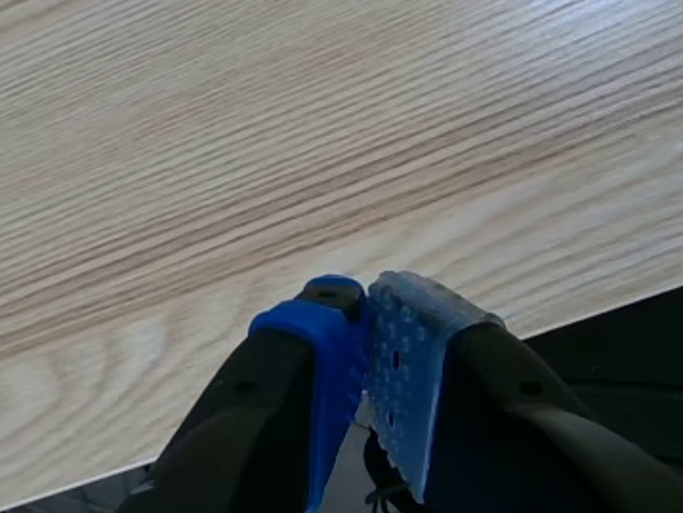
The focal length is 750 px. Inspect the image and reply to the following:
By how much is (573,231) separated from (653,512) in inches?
4.30

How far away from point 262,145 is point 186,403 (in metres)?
0.065

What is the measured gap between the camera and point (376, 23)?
0.182m

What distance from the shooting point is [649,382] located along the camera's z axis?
0.371 metres

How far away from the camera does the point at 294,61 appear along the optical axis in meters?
0.184

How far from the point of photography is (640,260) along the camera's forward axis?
167 mm

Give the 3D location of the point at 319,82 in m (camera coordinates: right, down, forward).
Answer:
(-0.005, -0.042, 0.182)

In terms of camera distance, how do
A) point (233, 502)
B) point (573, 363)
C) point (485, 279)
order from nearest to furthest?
1. point (233, 502)
2. point (485, 279)
3. point (573, 363)

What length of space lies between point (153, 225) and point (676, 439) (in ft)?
0.961

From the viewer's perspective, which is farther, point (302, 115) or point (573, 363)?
point (573, 363)

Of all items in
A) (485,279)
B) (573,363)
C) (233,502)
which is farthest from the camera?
(573,363)

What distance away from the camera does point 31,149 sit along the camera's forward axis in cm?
19.3

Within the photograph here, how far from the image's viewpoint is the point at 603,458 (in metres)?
0.074

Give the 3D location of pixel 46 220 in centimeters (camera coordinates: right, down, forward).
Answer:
(-7.6, -0.9, 19.0)

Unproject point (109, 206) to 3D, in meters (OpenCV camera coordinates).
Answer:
(-0.059, -0.013, 0.188)

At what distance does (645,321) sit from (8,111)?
11.99 inches

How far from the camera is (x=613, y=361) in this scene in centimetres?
37.4

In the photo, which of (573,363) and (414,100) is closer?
(414,100)

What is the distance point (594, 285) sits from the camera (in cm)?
16.8

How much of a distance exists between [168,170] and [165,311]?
1.39 inches

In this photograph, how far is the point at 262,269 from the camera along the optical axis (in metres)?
0.180

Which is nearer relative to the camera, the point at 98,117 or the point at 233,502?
the point at 233,502
